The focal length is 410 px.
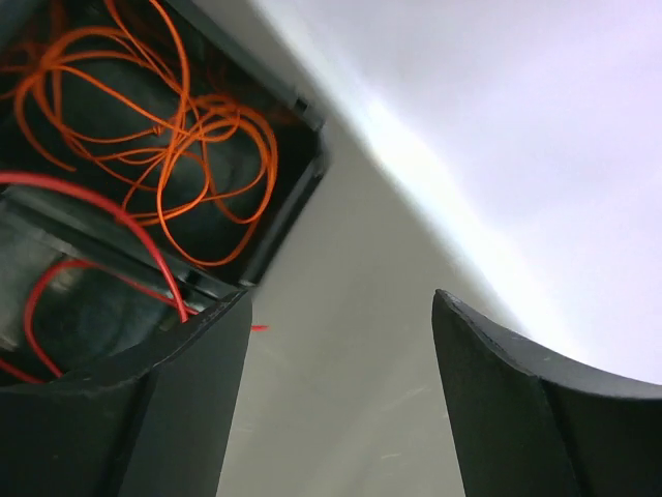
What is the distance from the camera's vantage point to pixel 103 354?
259mm

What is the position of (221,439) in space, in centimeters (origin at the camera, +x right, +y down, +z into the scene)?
(-3.3, 5.5, 11.6)

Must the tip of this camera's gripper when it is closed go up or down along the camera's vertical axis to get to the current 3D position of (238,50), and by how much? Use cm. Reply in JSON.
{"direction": "up", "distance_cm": 12.1}

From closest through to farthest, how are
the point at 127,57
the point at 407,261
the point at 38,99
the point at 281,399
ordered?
1. the point at 38,99
2. the point at 127,57
3. the point at 281,399
4. the point at 407,261

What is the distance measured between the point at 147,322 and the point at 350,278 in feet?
0.54

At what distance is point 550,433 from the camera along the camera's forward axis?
0.06m

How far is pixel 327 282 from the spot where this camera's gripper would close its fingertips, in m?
0.20

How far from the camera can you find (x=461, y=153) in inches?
12.72

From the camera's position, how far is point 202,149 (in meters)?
0.28

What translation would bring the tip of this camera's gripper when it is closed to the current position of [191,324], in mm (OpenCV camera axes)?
(-40, 1, -41)

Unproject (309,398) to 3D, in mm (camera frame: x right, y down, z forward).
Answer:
(-23, 129, 350)

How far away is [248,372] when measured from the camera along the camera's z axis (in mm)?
317

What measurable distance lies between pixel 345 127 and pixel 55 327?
25.0 cm

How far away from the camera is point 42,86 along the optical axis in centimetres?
22.1

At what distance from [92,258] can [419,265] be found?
0.28 meters

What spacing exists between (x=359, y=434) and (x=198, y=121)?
1.011ft

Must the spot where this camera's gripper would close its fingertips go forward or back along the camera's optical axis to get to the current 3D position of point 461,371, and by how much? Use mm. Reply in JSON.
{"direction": "back", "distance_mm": 38}

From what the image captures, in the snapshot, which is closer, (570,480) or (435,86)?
(570,480)

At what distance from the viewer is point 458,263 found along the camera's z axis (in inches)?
16.58

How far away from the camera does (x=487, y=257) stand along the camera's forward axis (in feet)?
1.40

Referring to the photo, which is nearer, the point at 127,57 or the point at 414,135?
the point at 127,57

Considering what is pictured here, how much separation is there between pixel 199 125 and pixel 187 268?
0.11m

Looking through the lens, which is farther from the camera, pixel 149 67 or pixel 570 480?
pixel 149 67

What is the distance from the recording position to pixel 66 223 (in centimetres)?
17.8

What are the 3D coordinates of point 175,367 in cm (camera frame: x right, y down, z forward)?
(-3.4, 2.5, 8.4)

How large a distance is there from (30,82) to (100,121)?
3.7 centimetres

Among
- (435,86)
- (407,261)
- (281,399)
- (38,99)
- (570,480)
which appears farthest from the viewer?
(407,261)
